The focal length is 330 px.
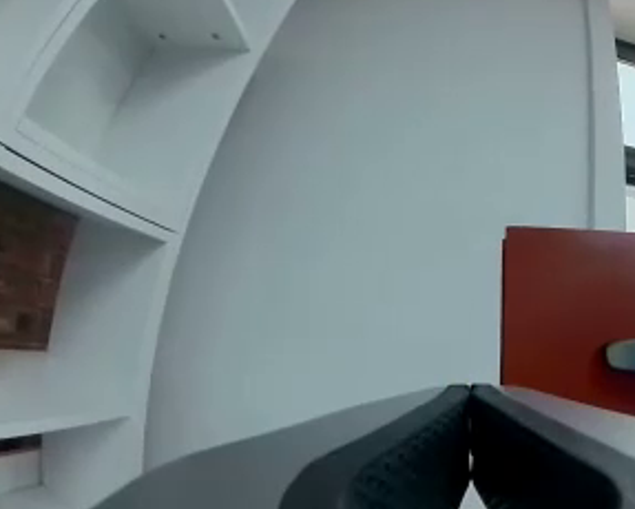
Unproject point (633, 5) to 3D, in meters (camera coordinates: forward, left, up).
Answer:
(0.721, -1.168, 1.069)

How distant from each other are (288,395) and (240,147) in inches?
24.72

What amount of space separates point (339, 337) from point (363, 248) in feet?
0.67

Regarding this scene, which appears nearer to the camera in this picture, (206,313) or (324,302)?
(324,302)

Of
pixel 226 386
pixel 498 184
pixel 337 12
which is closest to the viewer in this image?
pixel 498 184

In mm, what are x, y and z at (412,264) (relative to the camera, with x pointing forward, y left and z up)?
(729, -206, -24)

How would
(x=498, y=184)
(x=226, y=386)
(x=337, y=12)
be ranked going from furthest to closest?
(x=337, y=12) > (x=226, y=386) > (x=498, y=184)

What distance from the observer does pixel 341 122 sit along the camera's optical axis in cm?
85.8

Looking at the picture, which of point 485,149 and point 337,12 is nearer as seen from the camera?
point 485,149

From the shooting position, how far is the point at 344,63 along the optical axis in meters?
0.90

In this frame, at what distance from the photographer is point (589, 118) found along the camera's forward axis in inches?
25.68

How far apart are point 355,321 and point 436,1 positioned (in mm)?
1012

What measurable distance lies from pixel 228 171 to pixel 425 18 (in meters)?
0.73

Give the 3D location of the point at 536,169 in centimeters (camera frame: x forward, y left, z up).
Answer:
(67.8, -52.0, 21.4)

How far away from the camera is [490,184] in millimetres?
707

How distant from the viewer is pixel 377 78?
2.818 feet

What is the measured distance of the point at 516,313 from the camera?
24.9 centimetres

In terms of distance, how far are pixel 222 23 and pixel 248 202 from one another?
1.470ft

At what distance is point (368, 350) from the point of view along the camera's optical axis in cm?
72.5

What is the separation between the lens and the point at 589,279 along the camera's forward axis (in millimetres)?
224

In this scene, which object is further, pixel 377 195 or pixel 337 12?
pixel 337 12

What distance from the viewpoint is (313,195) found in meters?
0.84

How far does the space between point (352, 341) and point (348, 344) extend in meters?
0.01
